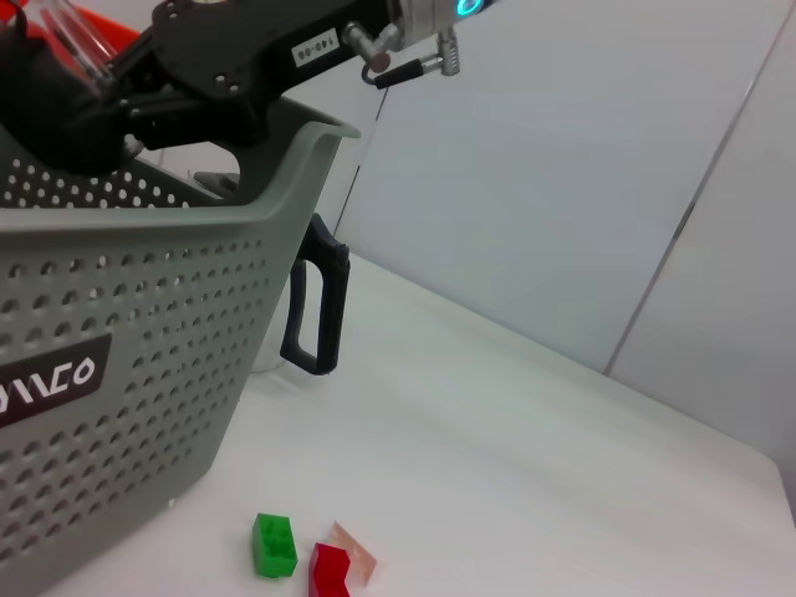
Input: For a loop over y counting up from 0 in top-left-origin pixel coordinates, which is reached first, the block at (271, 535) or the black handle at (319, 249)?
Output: The black handle.
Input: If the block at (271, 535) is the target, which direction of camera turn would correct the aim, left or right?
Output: Left.
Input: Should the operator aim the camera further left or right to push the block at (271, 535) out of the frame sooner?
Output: Right.
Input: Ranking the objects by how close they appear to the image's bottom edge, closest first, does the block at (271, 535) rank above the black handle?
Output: Yes.
